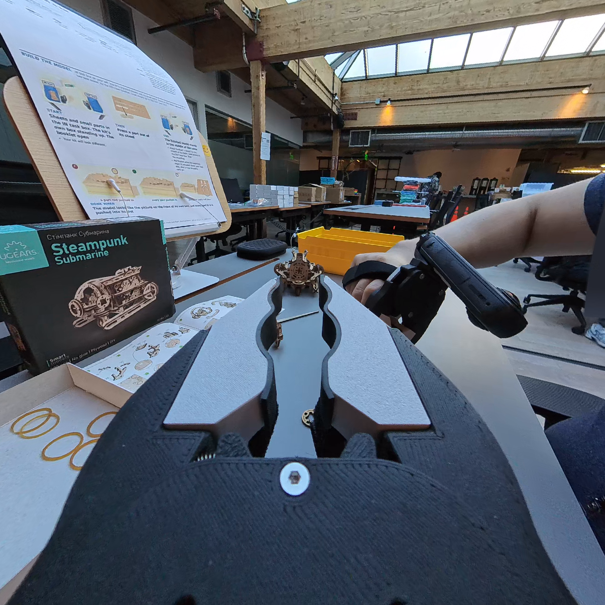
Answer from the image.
State how much farther from the camera the point at (306, 6) is than the point at (326, 389).
[1] 37242mm [2] 3507mm [3] 7708mm [4] 16943mm
[2]
is the point at (599, 38) more distant from the lens than the point at (126, 429)
[1] Yes [2] No
[1]
What's the range from the camera to the point at (355, 269)?
[1] 310mm [2] 211mm
[1]
